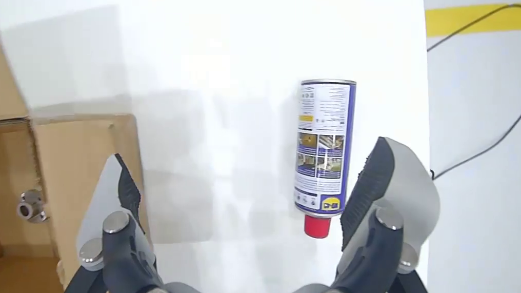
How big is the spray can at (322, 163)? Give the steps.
True span ≈ 19.5 cm
Opposite edges: (317, 237), (328, 79)
Span in pixels = √((328 − 317)² + (237 − 79)²) = 158 px
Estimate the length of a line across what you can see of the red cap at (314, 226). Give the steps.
True span ≈ 3.1 cm
Opposite edges: (304, 225), (329, 229)
Span in pixels = √((329 − 304)² + (229 − 225)²) = 25 px
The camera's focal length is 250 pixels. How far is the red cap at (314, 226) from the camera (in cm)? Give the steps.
Depth = focal length × true span / span in pixels = 250 × 3.1 / 25 = 31.0 cm
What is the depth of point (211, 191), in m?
0.37
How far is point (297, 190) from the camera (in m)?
0.31
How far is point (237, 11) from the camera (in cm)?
33.5
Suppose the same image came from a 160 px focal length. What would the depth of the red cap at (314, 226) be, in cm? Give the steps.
Depth = focal length × true span / span in pixels = 160 × 3.1 / 25 = 19.8 cm
